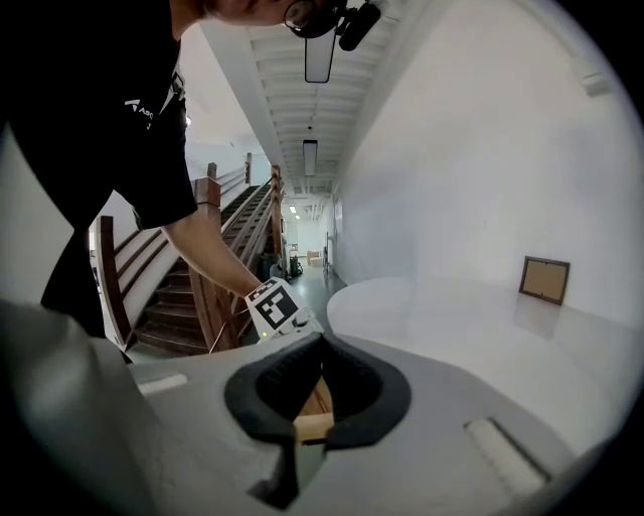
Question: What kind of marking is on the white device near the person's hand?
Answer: It has a black and white square pattern, like a printed tracking marker.

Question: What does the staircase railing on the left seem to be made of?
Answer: The staircase railing seems to be made of brown wood.

Question: The surface at (320,207) and the surface at (259,327): which of them is farther from the lens?
Answer: Looks like the surface at (320,207).

Question: Give me the range from the camera to the surface at (443,226).
Answer: Somewhere near 67.9 cm.

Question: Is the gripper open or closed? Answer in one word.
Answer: Closed

Question: Which is nearer to the camera, would you say: the surface at (387,135) or the surface at (370,165)?
Answer: Pretty sure it's the surface at (387,135).

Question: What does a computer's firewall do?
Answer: Filters network traffic

